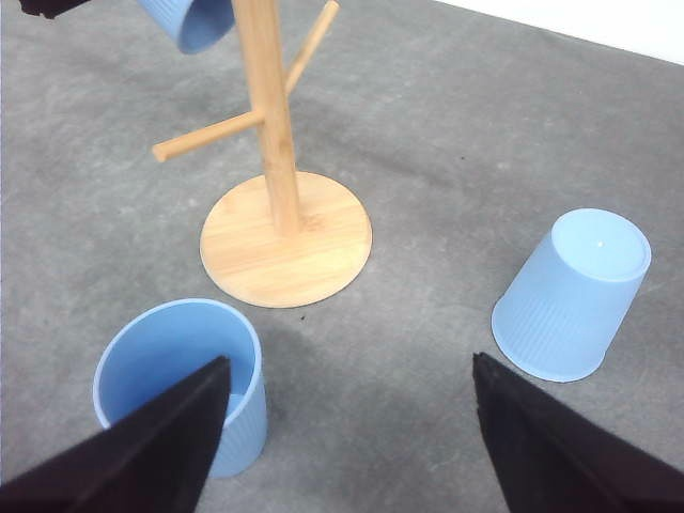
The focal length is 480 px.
What is the length of the inverted cup at x=572, y=294 at its widest or tallest, whichever is longer, in m? 0.128 meters
